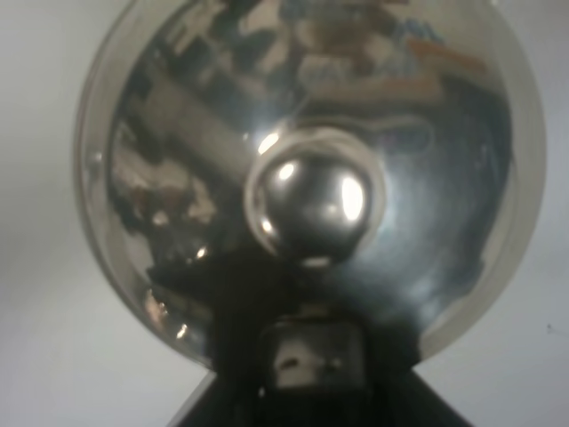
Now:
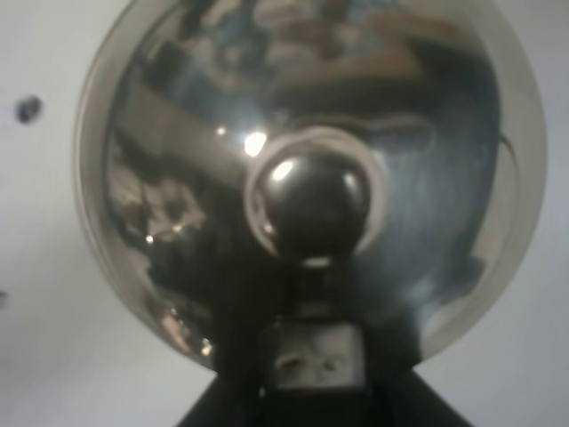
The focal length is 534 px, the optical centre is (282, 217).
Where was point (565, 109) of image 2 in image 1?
[536, 158]
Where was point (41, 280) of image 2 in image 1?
out of view
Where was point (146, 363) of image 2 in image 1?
[61, 371]
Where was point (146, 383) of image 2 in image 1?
[59, 390]
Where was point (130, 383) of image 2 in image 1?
[41, 390]
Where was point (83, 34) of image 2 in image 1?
[29, 18]
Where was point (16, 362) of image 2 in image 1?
out of view
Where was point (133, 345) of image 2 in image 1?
[49, 353]
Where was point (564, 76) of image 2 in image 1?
[540, 123]
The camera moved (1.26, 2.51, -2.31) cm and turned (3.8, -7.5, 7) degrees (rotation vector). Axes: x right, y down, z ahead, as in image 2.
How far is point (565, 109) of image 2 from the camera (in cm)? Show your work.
Same point in image 1: (536, 158)
Lens distortion: small
With the camera's turn undone = (536, 158) rotated by (-3.8, 7.5, -7) degrees = (618, 154)
Shift in x = 618 - 565 = 53 px
Pixels from centre = 618 - 282 = 336 px
Depth = (focal length × move right - pixels from centre × move ahead) / shift = (534 × 1.26 - 336 × (-2.31)) / 53 = (672.84 - (-776.16)) / 53 = 1449 / 53 = 27.3 cm
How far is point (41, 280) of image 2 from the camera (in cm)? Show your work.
Same point in image 1: out of view, so can't triangulate
Estimated depth ≈ 23.1 cm
